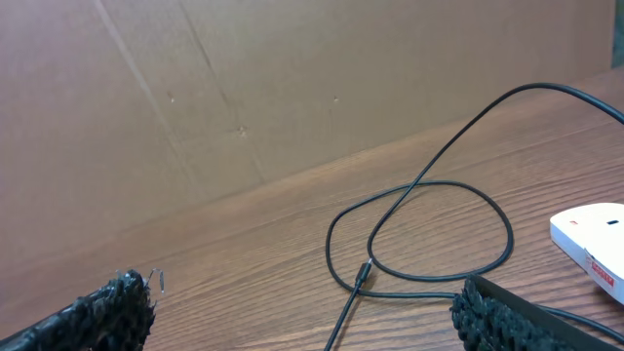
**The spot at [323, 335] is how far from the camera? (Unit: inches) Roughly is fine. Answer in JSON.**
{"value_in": 12}

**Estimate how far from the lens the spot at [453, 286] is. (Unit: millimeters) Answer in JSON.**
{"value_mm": 296}

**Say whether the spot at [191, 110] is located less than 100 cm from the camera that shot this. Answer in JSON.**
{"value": true}

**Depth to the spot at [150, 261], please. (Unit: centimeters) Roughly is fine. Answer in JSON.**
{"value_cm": 55}

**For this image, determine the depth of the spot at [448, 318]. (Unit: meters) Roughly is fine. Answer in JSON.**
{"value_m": 0.27}

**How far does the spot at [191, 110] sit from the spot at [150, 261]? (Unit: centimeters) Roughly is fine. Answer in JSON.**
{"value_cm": 29}

